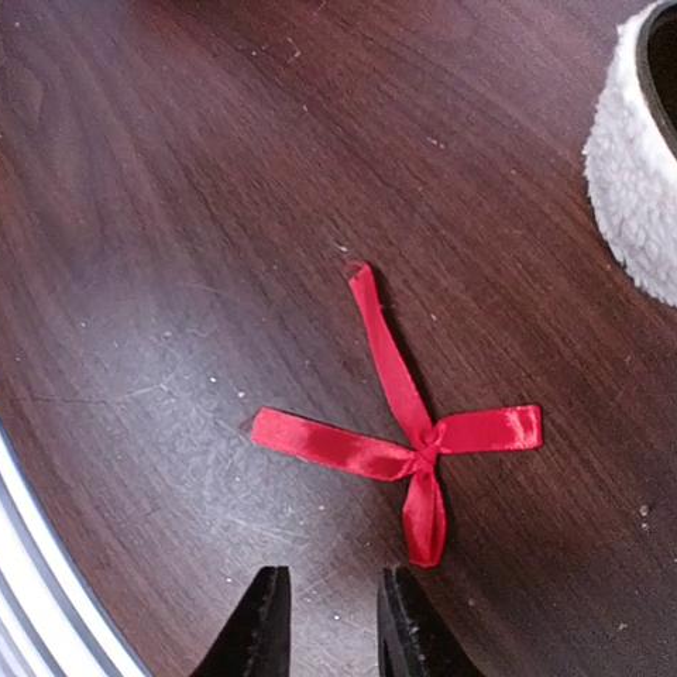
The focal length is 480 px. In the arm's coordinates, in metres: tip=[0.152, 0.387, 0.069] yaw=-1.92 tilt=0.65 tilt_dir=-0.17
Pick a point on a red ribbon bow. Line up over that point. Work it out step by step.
Red ribbon bow: at (422, 452)
Where the gripper would land: (357, 540)
Offset right in the image ≈ 0.022 m
Offset up in the image ≈ 0.029 m
Image right, in the arm's axes = (cos(yaw), sin(yaw)) = (cos(-1.92), sin(-1.92)) = (-0.342, -0.940)
Image up, in the arm's axes = (-sin(yaw), cos(yaw)) = (0.940, -0.342)
Move = offset right · image right + offset up · image up = 0.022 · (-0.342, -0.940) + 0.029 · (0.940, -0.342) = (0.020, -0.031) m
Goal = tip + move = (0.152, 0.387) + (0.020, -0.031) = (0.172, 0.356) m
Distance to move = √(0.020² + (-0.031)²) = 0.037 m
Lined up before the move (within 0.02 m)? 0.037 ≥ 0.02, so no
